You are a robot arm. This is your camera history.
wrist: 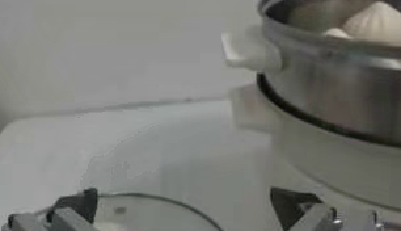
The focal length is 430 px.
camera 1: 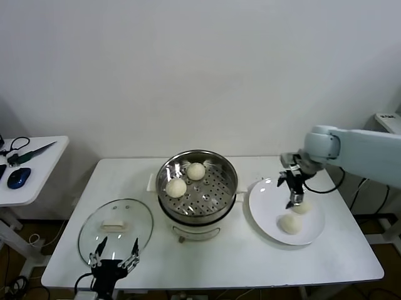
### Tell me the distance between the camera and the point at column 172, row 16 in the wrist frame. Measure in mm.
688 mm

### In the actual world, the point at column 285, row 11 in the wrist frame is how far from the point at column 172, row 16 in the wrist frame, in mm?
276 mm

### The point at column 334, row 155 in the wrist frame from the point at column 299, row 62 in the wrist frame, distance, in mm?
76 mm

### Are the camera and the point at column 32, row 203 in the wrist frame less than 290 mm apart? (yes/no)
No

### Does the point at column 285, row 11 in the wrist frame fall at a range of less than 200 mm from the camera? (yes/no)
No

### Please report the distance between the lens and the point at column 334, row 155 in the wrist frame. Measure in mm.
340 mm

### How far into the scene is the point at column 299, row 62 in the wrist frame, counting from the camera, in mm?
340 mm

